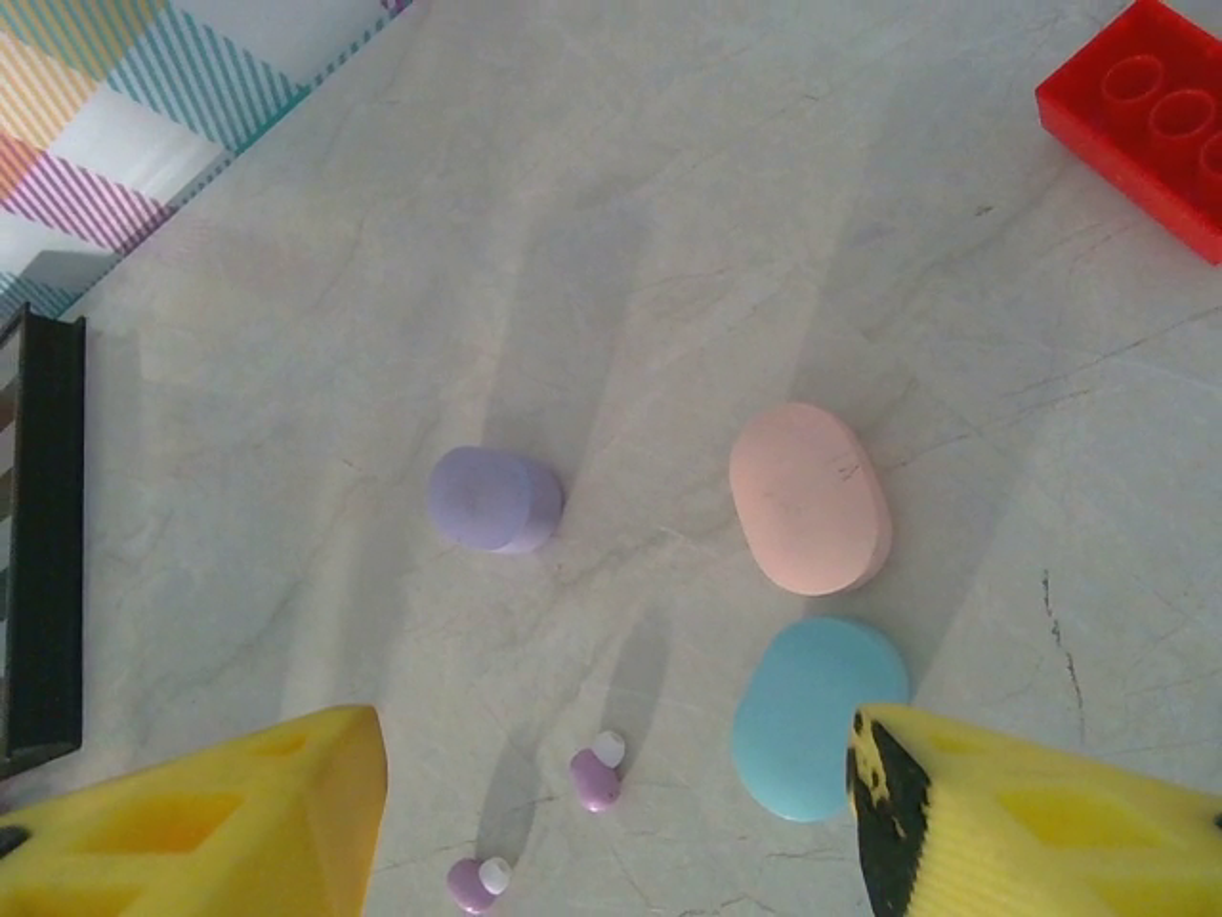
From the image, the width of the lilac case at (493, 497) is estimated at 40 mm.
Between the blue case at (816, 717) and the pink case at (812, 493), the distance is 63 mm.
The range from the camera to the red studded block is 187 mm.
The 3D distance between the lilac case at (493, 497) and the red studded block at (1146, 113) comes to 232 mm.
